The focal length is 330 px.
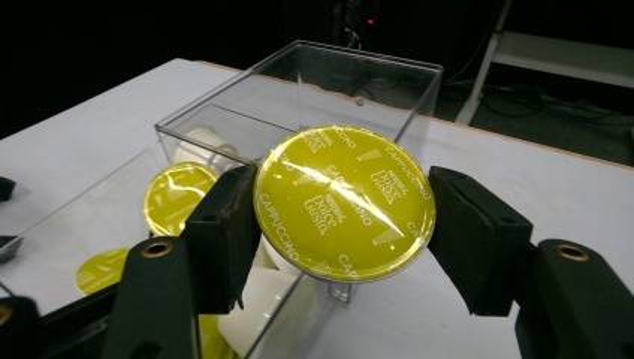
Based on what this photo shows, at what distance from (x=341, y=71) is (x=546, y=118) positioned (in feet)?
5.551

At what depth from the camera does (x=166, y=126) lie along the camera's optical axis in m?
0.225

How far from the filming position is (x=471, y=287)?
7.2 centimetres

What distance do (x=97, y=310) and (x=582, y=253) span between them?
0.313 ft

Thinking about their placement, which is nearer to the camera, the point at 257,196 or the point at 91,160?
the point at 257,196

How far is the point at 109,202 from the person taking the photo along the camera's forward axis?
0.667ft

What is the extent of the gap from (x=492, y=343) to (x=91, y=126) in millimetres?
496

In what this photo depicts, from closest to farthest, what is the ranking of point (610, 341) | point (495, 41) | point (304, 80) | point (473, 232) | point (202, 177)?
point (610, 341) < point (473, 232) < point (202, 177) < point (304, 80) < point (495, 41)

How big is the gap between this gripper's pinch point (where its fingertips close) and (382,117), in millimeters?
254

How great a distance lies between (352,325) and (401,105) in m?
0.211

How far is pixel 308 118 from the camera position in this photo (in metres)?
0.398

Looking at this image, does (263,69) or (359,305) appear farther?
(263,69)

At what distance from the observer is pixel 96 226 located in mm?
200

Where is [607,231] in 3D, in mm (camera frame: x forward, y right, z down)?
(291, 262, 47)

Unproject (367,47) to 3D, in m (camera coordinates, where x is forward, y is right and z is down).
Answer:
(1.653, 0.258, -0.673)

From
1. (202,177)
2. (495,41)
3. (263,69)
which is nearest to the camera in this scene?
(202,177)

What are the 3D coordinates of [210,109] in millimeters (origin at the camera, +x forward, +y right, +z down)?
(249, -82, -53)

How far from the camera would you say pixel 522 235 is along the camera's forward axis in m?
0.065

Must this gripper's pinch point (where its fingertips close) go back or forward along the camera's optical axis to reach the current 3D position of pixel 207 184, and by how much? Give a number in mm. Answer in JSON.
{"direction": "forward", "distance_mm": 91}

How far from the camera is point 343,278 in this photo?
0.072m

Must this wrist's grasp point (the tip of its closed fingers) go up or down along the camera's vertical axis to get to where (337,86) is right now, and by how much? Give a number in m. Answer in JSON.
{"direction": "up", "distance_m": 0.106}

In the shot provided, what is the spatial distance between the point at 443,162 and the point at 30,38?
95.1 cm

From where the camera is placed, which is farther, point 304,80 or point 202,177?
point 304,80

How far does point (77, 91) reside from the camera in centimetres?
87.3

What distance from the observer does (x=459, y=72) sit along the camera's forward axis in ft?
5.705

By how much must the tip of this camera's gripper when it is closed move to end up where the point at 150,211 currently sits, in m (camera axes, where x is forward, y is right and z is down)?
(0.075, -0.105, 0.012)

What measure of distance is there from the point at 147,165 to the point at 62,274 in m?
0.079
